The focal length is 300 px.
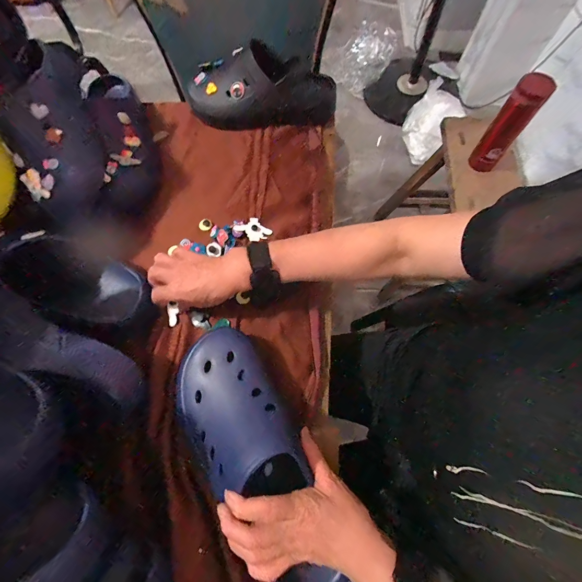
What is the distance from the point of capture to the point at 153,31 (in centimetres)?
55.0

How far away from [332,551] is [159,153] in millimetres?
606

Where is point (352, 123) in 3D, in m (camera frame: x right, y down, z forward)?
(0.269, -0.733, 1.319)

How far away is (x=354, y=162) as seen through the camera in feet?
3.725

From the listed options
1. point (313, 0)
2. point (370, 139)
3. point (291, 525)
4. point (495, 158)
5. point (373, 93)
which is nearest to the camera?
point (291, 525)

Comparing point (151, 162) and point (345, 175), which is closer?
point (151, 162)

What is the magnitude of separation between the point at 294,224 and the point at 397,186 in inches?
33.01

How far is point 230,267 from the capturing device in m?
0.364

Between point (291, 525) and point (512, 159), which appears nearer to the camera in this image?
point (291, 525)

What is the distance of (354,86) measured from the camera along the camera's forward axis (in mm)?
1178

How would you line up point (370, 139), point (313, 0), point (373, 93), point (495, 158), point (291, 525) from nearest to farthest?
point (291, 525)
point (313, 0)
point (495, 158)
point (373, 93)
point (370, 139)

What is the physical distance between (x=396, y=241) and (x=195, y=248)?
0.295 metres

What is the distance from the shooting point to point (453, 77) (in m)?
1.185

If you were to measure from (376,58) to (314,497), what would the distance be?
1.493 m

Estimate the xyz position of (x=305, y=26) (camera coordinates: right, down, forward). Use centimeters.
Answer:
(2.4, -43.4, 49.5)

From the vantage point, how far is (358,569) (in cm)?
27.5

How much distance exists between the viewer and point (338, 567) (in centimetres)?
28.2

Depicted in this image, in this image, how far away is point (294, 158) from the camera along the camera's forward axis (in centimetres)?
52.3

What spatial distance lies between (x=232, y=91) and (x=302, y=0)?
0.167 m

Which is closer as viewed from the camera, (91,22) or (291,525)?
(291,525)

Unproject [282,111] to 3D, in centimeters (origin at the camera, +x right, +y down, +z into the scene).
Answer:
(-1.4, -30.6, 51.1)

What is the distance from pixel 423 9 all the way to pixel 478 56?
0.266m

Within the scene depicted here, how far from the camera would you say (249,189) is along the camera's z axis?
511 millimetres
